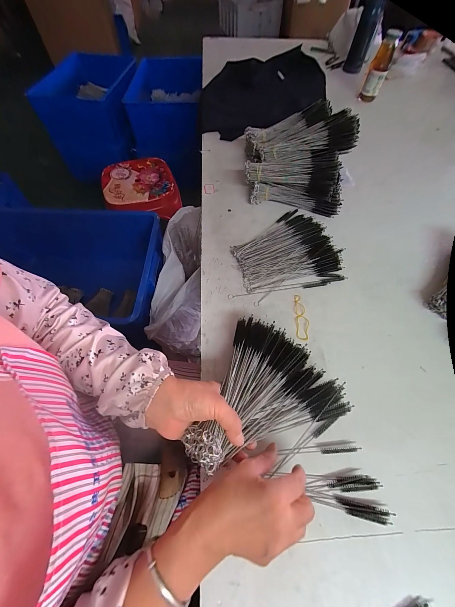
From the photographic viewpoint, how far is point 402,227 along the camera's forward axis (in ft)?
1.780

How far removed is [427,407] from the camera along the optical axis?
360 millimetres

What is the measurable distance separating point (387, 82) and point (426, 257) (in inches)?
35.32

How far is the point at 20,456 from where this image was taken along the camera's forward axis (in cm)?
17.3

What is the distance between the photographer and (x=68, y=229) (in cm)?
87.5

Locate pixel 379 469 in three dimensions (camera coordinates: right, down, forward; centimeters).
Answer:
(20.6, 22.4, 32.7)

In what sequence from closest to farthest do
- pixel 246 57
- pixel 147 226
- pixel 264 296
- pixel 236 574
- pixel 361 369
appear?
1. pixel 236 574
2. pixel 361 369
3. pixel 264 296
4. pixel 147 226
5. pixel 246 57

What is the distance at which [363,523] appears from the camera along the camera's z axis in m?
0.296

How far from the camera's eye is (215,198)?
593mm

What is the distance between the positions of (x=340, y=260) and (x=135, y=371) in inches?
16.58

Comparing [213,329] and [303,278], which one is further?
[303,278]

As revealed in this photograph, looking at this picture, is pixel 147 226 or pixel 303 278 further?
pixel 147 226

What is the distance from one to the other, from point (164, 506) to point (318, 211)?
2.014 ft

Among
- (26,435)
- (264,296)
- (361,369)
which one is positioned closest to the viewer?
(26,435)

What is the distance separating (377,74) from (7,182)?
170.8 centimetres

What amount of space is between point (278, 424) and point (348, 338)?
20.7 cm

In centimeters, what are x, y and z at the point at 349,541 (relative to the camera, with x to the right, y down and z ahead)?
(14.6, 28.4, 28.9)

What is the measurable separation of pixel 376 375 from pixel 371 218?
36.9 centimetres

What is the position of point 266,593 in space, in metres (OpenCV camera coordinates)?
(0.043, 0.320, 0.267)

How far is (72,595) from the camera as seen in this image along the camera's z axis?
0.236 meters

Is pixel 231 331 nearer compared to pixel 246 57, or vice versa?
pixel 231 331

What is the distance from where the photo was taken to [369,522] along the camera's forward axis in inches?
11.67

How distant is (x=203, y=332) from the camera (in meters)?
0.421
